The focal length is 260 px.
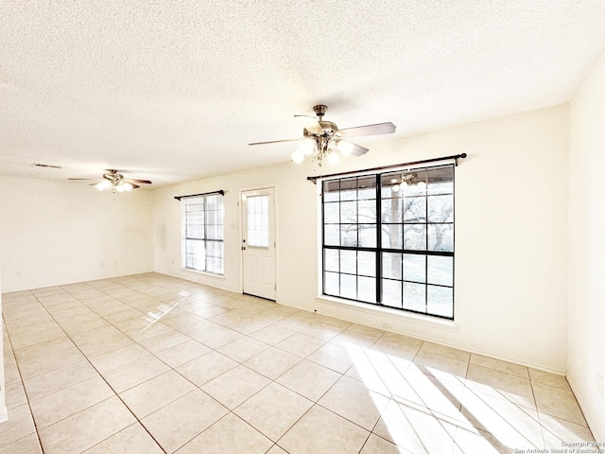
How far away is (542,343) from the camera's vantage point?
2428 millimetres

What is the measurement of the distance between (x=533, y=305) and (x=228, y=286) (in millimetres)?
4863

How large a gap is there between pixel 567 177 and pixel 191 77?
326 centimetres

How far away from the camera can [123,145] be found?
11.0 ft

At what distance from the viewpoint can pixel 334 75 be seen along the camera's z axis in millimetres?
1812

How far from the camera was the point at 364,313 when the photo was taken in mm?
3516

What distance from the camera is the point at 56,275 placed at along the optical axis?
5.82 m

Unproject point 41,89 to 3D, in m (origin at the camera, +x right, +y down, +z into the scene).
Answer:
(-1.98, -1.04, 1.93)

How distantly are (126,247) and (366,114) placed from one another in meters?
7.25

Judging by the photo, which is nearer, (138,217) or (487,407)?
(487,407)

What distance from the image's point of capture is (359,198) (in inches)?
145

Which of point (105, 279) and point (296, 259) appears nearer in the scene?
point (296, 259)

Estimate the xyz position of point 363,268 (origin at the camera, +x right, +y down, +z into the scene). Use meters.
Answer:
(0.88, 0.59, 3.67)

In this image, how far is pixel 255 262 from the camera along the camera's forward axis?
493cm

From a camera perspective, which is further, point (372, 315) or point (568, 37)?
point (372, 315)

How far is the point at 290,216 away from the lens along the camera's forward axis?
4.30 metres

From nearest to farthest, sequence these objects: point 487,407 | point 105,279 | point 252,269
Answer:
point 487,407 → point 252,269 → point 105,279

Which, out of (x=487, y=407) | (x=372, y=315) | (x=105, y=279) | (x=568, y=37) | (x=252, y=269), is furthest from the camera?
(x=105, y=279)

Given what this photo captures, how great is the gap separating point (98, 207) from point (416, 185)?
289 inches

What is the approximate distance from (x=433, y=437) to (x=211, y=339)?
248 centimetres

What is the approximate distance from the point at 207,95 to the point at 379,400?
285 centimetres

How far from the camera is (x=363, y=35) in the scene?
1434 mm

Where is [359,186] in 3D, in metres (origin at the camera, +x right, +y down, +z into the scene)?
(0.82, -0.58, 3.67)
